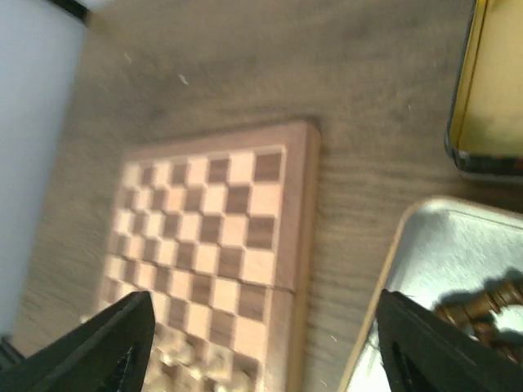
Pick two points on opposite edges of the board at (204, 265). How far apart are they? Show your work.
Actual size ≈ 22.2 cm
Endpoints: (197, 360), (215, 135)
Size in the image = √((215 − 197)² + (360 − 135)²) = 226 px
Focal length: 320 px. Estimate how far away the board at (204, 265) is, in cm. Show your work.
Distance from the camera = focal length × actual size ÷ size in the image = 320 × 22.2 ÷ 226 = 31.4 cm
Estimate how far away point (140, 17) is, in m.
0.551
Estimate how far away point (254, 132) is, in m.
0.308
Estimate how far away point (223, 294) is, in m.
0.290
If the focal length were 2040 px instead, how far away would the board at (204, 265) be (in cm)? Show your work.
Distance from the camera = focal length × actual size ÷ size in the image = 2040 × 22.2 ÷ 226 = 200.4 cm
